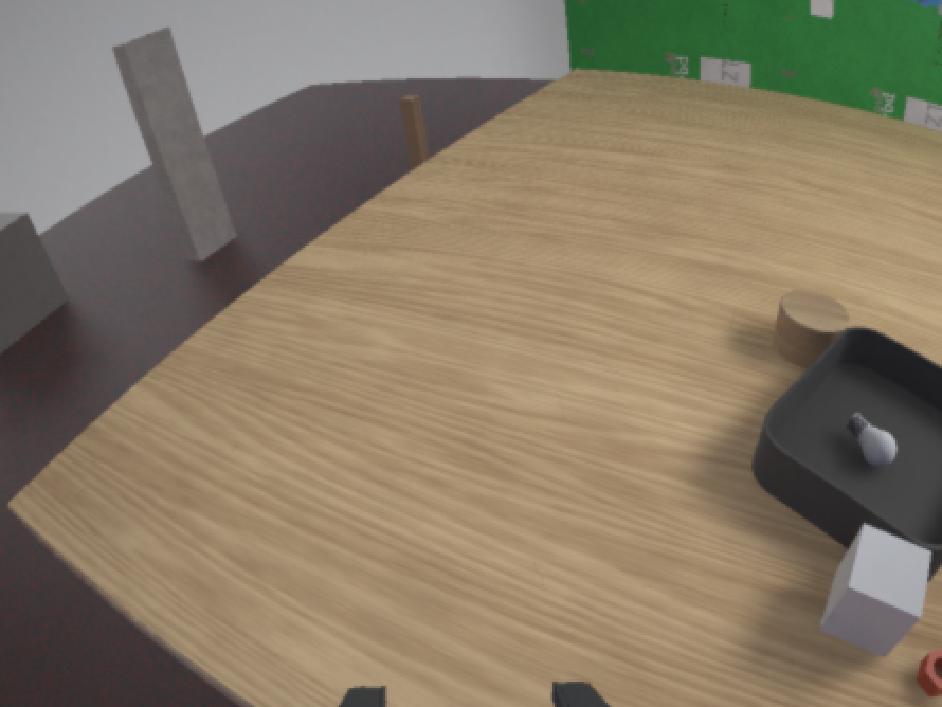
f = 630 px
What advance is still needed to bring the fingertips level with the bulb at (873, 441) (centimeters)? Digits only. 17
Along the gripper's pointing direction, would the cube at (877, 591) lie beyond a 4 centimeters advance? yes
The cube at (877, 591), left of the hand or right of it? right
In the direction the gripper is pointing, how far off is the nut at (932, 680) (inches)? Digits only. 3
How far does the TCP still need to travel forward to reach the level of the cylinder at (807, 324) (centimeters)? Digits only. 24
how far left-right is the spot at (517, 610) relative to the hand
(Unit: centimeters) 4 to the right
